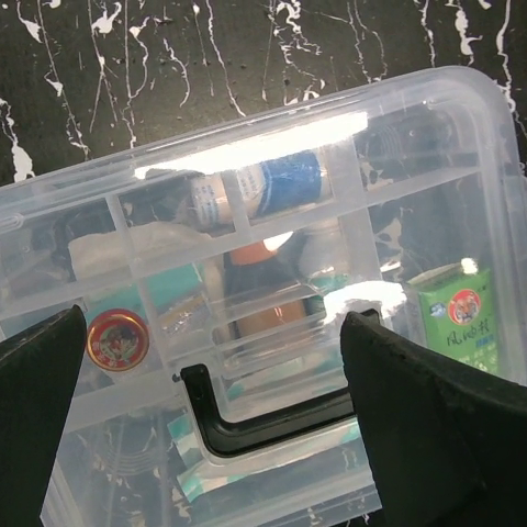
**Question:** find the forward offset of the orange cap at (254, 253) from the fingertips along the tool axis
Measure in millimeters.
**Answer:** 25 millimeters

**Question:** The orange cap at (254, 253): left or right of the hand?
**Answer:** Right

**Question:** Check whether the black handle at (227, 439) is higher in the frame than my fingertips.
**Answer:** No

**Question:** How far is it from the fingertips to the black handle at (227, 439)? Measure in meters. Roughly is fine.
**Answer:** 0.05 meters

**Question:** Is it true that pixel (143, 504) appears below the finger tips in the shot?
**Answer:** Yes

